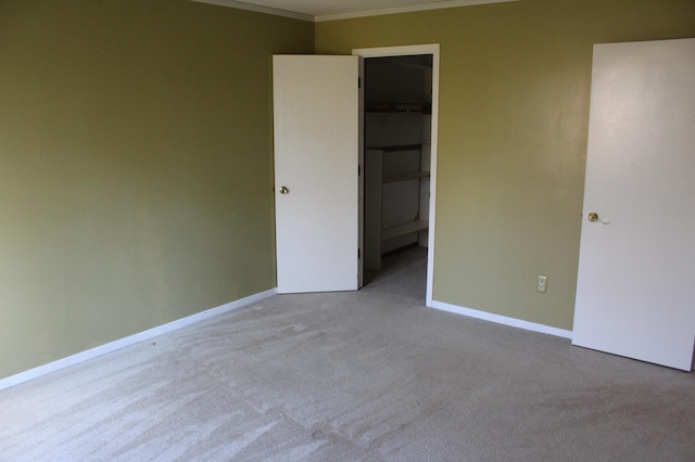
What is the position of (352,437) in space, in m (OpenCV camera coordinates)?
(0.02, 1.03, 2.67)

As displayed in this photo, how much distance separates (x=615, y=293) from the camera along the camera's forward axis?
3.55 meters

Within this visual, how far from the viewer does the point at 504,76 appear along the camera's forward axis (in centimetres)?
391

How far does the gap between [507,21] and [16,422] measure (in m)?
3.95

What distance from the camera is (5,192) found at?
9.92ft

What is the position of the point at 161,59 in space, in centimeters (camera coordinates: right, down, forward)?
(-129, -119, 371)

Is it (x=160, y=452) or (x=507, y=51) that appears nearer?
(x=160, y=452)

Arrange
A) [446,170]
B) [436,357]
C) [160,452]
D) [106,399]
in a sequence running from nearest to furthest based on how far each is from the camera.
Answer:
[160,452]
[106,399]
[436,357]
[446,170]

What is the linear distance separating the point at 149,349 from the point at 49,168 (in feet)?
4.45

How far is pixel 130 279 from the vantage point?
372 cm

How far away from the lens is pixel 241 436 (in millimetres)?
2684

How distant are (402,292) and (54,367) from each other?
283 centimetres

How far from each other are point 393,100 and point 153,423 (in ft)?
14.6

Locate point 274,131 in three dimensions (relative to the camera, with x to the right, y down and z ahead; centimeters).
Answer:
(-63, -86, 463)

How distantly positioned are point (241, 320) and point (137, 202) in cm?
122

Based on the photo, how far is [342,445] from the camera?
8.57 ft

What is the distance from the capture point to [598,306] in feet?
11.9

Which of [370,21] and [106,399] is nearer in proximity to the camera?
[106,399]

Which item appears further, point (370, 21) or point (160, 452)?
point (370, 21)

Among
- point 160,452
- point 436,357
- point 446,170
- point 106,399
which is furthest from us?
point 446,170

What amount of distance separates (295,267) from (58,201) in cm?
211

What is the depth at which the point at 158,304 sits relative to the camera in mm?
3926

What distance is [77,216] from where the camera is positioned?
3365 mm
